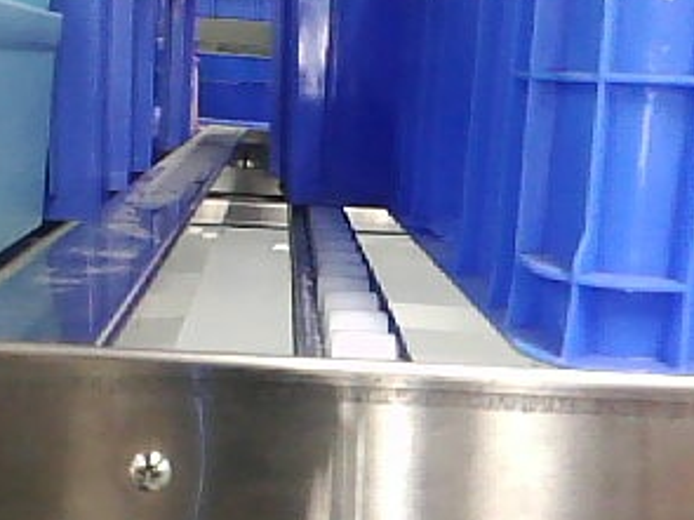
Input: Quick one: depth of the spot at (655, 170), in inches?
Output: 12.4 in
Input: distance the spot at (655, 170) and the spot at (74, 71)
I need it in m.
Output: 0.350 m
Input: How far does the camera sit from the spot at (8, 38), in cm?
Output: 46.4 cm
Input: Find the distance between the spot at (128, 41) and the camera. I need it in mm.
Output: 620 mm
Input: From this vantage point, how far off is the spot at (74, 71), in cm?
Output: 58.0 cm
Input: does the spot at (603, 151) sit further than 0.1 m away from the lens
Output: Yes
